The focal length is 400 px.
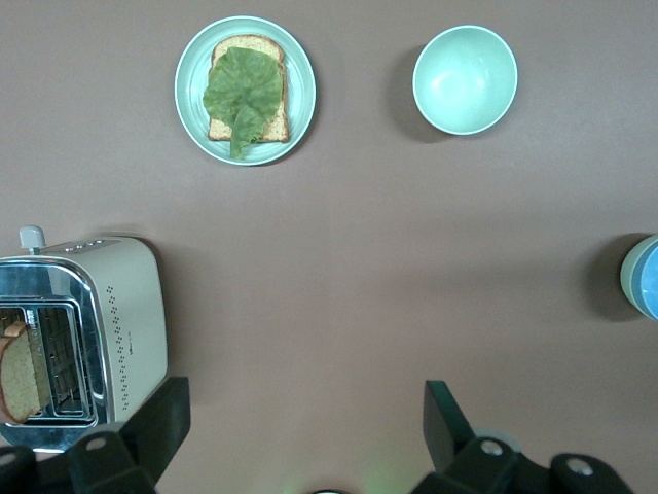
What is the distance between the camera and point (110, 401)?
1.591 feet

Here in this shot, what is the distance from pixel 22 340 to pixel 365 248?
452 millimetres

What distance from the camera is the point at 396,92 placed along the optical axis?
573 millimetres

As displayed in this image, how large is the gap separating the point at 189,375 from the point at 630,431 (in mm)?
739

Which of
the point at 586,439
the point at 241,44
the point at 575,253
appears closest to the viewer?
the point at 241,44

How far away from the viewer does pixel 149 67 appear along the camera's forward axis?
577 millimetres

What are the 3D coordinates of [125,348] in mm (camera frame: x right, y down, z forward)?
(-269, 126, 515)

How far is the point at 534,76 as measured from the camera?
562 mm

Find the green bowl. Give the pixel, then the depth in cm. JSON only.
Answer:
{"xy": [627, 277], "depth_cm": 56.9}

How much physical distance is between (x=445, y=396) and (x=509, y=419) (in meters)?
0.628

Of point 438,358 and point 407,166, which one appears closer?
point 407,166

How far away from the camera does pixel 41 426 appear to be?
1.599 feet

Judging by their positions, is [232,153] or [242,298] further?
[242,298]

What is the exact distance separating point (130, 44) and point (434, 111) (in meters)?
0.448

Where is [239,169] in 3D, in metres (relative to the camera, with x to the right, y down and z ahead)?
(-0.141, -0.124, 0.600)

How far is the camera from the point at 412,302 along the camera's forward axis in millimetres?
628

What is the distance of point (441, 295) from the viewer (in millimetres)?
625

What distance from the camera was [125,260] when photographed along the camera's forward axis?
542 millimetres
